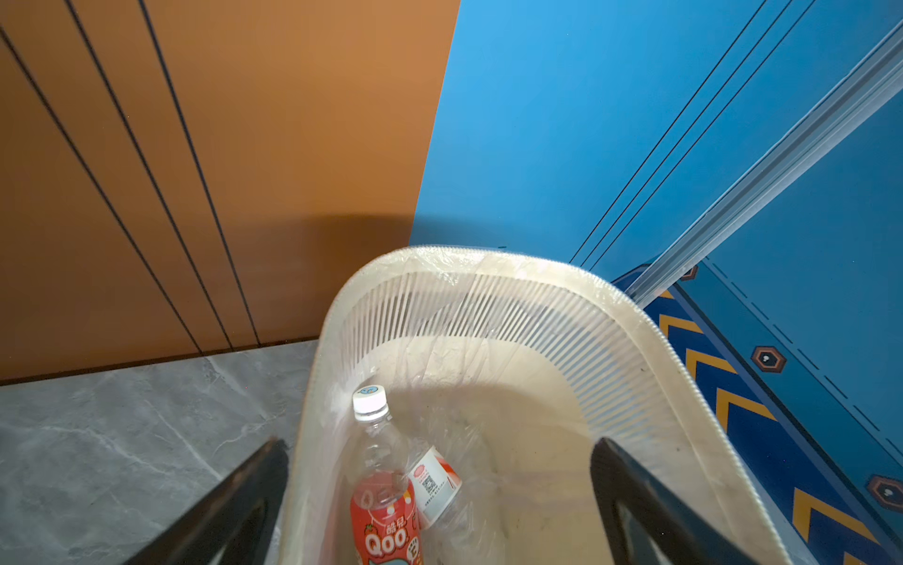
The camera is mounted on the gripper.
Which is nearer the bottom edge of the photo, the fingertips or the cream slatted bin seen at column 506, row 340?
the fingertips
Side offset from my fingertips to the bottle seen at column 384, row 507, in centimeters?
left 4.7cm
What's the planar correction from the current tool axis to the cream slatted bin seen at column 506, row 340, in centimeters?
right 7.0cm, down 10.9cm
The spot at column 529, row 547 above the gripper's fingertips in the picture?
no
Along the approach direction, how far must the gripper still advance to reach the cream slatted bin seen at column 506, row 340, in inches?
approx. 7.8in
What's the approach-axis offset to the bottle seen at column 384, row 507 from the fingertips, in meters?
approx. 0.103m
